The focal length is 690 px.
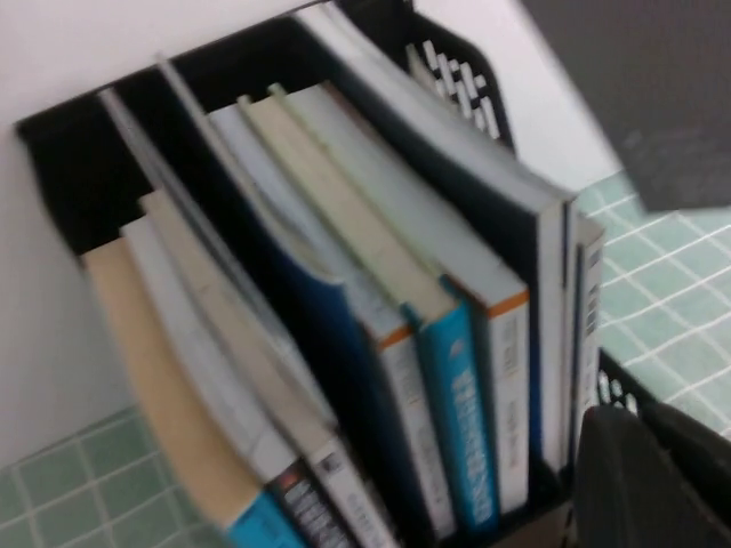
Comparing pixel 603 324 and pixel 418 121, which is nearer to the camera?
pixel 418 121

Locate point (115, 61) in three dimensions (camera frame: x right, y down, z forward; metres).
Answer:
(-0.151, -0.132, 0.419)

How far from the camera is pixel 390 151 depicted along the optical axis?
0.35 meters

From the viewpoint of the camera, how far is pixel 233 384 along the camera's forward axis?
11.05 inches

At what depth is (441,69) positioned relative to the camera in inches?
17.99

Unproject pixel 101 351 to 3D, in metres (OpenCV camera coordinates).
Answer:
(-0.213, 0.056, 0.557)

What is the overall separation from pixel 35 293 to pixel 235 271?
0.24 m

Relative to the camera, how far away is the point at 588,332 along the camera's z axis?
332 millimetres

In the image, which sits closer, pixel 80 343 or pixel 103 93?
pixel 103 93

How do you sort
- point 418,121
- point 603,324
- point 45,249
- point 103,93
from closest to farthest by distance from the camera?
point 418,121 < point 103,93 < point 45,249 < point 603,324

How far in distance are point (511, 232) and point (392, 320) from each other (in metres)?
0.06

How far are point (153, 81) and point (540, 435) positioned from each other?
0.30 meters

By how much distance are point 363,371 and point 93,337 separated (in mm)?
323

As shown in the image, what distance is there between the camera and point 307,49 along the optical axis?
1.374ft

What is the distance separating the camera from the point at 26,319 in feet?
1.65

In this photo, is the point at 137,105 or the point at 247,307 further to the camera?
the point at 137,105

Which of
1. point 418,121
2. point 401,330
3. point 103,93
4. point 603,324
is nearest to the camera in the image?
point 401,330

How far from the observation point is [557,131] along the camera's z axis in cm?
68.4

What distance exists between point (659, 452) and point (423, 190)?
233mm

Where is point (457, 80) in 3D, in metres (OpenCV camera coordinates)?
(0.057, -0.130, 0.450)

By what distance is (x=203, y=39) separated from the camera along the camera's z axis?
0.43 m

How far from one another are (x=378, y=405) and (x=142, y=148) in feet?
0.60

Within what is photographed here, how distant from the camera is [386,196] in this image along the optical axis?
12.36 inches
